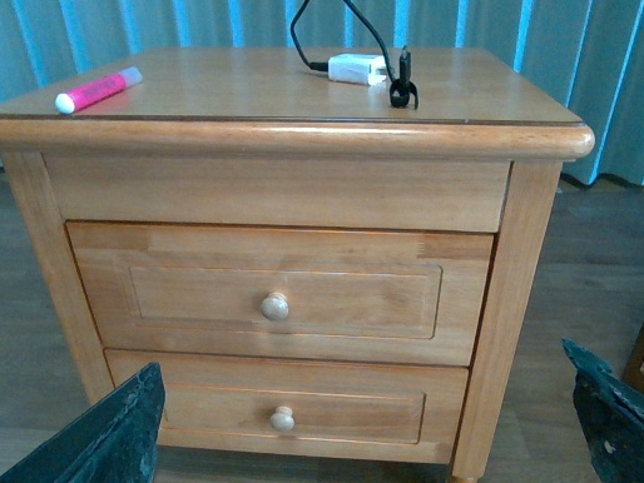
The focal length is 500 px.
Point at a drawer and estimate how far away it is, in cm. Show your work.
Position in the image: (194, 289)
Edges: (86, 288), (482, 300)
Apparent size = √((482 - 86)² + (300 - 288)²) = 396 px
True size ≈ 36.5 cm
Distance = focal length × true size / apparent size = 500 × 36.5 / 396 = 46.1 cm
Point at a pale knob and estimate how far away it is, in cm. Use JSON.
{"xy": [275, 308], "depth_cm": 43.9}
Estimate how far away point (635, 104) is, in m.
1.338
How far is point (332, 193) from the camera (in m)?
0.400
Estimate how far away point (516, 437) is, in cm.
72.0
